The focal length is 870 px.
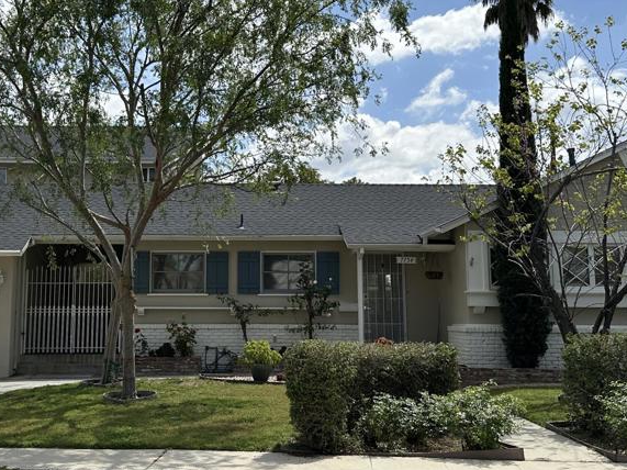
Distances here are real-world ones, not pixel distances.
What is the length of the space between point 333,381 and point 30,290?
11815 mm

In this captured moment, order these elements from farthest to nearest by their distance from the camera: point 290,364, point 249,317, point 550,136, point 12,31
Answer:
point 249,317, point 550,136, point 12,31, point 290,364

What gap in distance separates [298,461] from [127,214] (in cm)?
668

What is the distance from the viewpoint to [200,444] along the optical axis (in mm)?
10132

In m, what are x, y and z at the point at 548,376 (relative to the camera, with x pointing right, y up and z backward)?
(4.63, -2.78, -17.95)

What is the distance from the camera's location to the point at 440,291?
20865 millimetres

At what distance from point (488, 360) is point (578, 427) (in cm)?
667

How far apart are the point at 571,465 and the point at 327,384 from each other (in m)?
2.67

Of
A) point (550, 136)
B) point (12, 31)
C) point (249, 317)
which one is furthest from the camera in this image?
point (249, 317)

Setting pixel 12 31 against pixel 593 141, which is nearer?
pixel 12 31

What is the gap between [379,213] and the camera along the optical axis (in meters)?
21.4

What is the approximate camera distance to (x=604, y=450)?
10322 millimetres

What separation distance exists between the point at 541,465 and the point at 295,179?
601cm

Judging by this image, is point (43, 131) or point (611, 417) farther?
point (43, 131)

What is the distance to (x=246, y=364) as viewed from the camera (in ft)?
56.1

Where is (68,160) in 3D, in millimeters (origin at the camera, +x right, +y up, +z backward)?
(-4130, 1246, -14352)

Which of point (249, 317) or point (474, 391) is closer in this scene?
point (474, 391)

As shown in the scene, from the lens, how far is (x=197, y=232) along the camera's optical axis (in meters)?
19.5

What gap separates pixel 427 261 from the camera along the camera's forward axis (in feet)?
67.9

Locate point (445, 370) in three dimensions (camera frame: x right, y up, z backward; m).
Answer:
(1.64, -1.70, -11.24)

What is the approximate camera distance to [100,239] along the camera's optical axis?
14.9 m

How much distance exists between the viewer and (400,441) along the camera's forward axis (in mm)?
10124

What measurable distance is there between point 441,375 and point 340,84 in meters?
4.77
